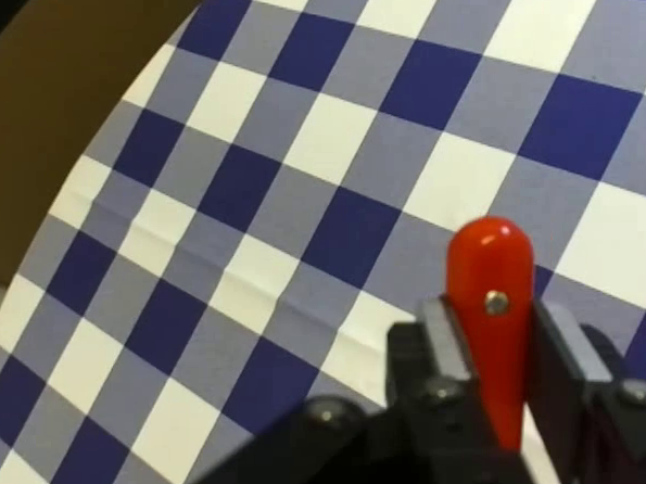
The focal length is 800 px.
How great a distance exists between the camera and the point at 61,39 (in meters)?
0.993

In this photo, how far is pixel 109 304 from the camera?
490mm

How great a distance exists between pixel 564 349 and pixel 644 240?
0.213 m

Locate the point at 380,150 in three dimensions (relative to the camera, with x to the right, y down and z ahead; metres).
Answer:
(0.031, -0.048, 0.422)

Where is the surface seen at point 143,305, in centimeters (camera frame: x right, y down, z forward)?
(-10.6, 3.8, 47.4)

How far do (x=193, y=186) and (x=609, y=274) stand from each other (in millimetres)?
254

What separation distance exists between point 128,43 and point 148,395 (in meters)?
0.712

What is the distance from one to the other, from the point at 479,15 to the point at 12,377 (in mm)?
360

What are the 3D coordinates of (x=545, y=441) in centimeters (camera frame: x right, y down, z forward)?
(4.1, 3.7, 14.4)

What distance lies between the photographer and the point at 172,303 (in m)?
0.462

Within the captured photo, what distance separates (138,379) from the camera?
0.457 m

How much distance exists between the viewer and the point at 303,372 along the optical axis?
0.400m

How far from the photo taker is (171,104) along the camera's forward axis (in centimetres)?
51.9

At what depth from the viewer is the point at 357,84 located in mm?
445

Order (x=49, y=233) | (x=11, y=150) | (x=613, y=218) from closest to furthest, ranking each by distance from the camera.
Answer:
(x=613, y=218), (x=49, y=233), (x=11, y=150)

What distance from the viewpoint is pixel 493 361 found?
16.0 cm

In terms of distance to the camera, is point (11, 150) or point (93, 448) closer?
point (93, 448)

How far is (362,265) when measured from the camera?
403mm

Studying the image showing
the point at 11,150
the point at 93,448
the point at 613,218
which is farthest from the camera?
the point at 11,150

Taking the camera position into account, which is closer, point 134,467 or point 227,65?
point 134,467

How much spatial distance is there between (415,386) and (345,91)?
1.101 feet

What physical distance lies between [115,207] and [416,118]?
21.1cm
